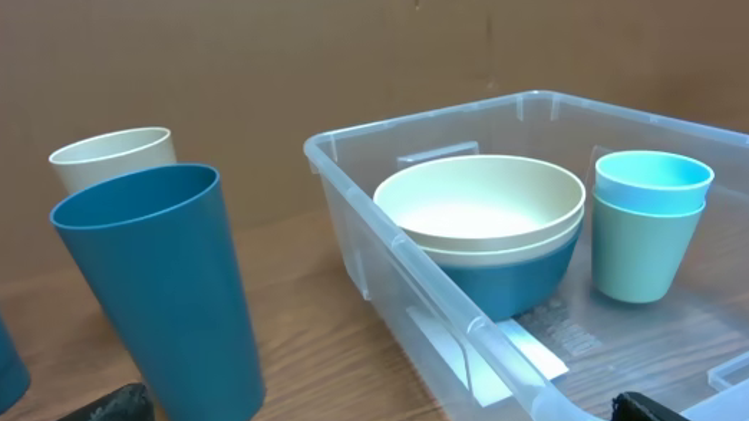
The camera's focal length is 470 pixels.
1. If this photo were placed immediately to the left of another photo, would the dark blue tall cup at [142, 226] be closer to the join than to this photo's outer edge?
no
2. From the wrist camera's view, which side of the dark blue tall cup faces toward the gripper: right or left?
right
